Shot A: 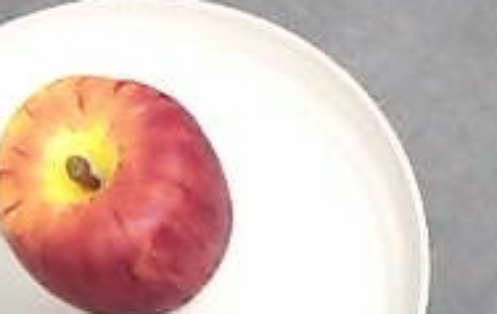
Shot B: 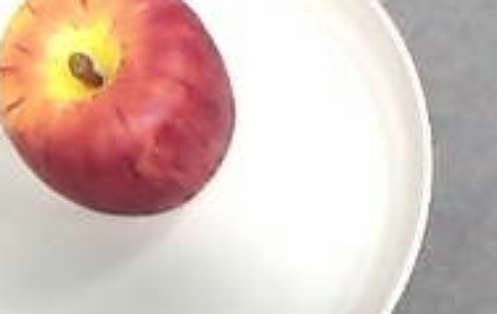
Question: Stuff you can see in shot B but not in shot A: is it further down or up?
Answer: down

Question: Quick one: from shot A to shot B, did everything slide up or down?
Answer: up

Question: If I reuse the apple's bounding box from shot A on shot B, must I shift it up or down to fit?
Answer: up

